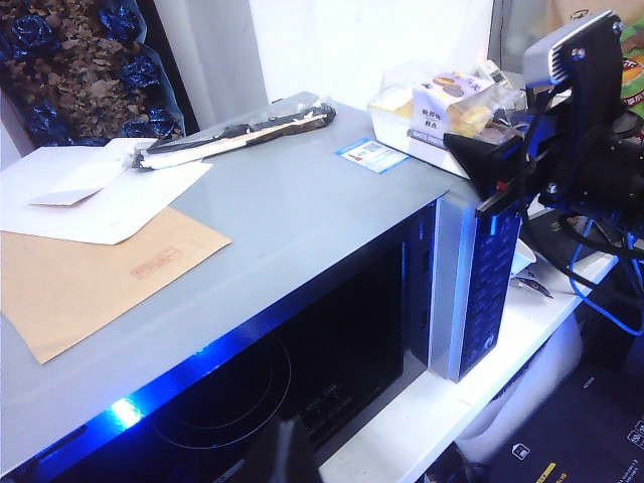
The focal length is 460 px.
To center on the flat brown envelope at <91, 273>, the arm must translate left.
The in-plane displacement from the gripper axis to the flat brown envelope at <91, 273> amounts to 17 cm to the left and 10 cm down.
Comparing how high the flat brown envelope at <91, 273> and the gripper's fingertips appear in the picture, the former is higher.
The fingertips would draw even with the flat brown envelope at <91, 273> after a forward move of 21 cm.
